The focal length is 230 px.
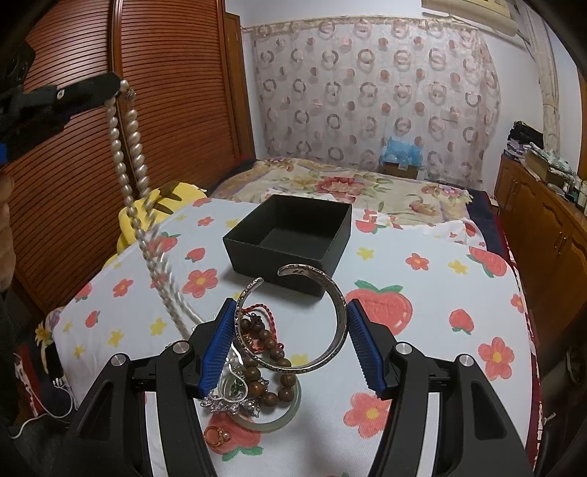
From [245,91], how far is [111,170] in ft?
5.796

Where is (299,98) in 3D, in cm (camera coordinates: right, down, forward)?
(6.3, -142.4, 181.7)

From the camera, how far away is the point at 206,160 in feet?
3.705

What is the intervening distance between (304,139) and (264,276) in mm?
2118

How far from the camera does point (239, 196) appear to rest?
1046 mm

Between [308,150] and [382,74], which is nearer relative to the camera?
[382,74]

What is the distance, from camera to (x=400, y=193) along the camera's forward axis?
1.076 m

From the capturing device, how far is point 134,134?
99 millimetres

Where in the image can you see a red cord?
[264,316]

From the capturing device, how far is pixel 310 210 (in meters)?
0.334

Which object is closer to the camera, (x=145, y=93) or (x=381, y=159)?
(x=145, y=93)

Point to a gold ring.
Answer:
[215,436]

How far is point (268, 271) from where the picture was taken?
26.5 centimetres

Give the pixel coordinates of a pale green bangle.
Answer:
(282, 418)

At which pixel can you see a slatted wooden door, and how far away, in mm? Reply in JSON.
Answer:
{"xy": [176, 110], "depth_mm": 844}

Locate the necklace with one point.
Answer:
(135, 149)

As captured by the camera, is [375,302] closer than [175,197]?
Yes

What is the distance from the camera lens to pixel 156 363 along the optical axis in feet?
0.204

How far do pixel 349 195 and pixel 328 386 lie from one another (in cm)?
103.6

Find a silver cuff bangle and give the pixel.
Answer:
[330, 352]

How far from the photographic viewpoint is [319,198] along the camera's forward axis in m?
0.944

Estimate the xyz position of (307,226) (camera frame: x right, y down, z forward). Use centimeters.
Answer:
(2.4, -3.3, 34.7)

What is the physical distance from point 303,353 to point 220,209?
1.174 ft
